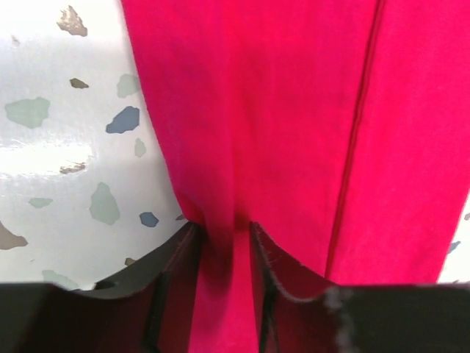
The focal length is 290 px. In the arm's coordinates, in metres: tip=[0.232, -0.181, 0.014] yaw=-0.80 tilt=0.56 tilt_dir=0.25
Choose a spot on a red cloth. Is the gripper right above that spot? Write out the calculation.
Red cloth: at (311, 119)
Spot straight below the gripper: (223, 226)
Gap right in the picture ≈ 0.047 m
Gap up in the picture ≈ 0.054 m
Picture right, in the arm's axes = (cos(yaw), sin(yaw)) = (cos(-0.80), sin(-0.80)) = (0.697, -0.717)
Picture up, in the arm's axes = (-sin(yaw), cos(yaw)) = (0.717, 0.697)
Move = gap right × picture right + gap up × picture up = 0.047 × (0.697, -0.717) + 0.054 × (0.717, 0.697) = (0.071, 0.004) m
Goal = tip + move = (0.232, -0.181) + (0.071, 0.004) = (0.303, -0.177) m
Length of the move = √(0.071² + 0.004²) = 0.071 m
Lined up (within 0.02 m)? 0.071 ≥ 0.02, so no
